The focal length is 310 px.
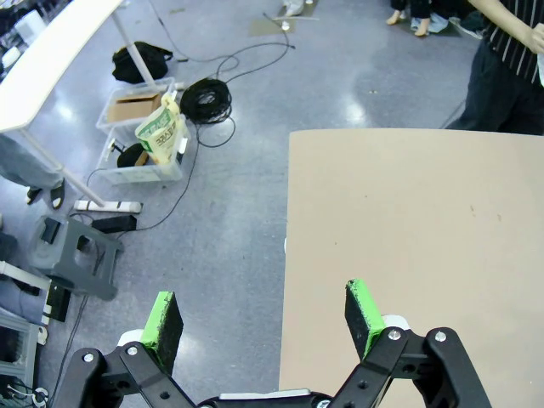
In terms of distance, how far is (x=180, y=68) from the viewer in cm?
218.8

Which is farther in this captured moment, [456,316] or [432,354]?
[456,316]

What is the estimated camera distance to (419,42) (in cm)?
191.5

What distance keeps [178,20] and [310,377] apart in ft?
10.502

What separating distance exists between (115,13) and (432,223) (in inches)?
79.25

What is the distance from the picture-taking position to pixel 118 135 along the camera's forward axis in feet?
6.041

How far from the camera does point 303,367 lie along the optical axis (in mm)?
397

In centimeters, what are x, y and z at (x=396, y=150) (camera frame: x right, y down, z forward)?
(22.5, -10.5, 51.9)

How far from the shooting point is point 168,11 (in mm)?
2752

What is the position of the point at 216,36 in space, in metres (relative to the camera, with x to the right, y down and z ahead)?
(-0.468, -1.455, 2.305)

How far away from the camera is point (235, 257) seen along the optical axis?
4.794 feet

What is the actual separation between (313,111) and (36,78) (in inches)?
59.83

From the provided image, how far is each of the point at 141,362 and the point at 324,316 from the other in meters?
0.375

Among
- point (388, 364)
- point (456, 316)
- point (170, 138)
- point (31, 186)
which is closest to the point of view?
point (388, 364)

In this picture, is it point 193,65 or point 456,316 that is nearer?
point 456,316

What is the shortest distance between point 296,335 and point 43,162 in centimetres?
217.7

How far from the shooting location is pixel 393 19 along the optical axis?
201.8 centimetres

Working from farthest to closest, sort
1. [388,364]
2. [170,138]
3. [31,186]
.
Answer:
[31,186]
[170,138]
[388,364]

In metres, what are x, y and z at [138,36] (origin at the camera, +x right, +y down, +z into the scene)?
(-1.371, -1.768, 2.621)

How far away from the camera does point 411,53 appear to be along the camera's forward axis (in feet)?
6.118

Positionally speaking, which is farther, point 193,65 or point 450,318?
point 193,65

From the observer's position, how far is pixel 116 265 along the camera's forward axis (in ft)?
5.122

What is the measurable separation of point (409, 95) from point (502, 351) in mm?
1707
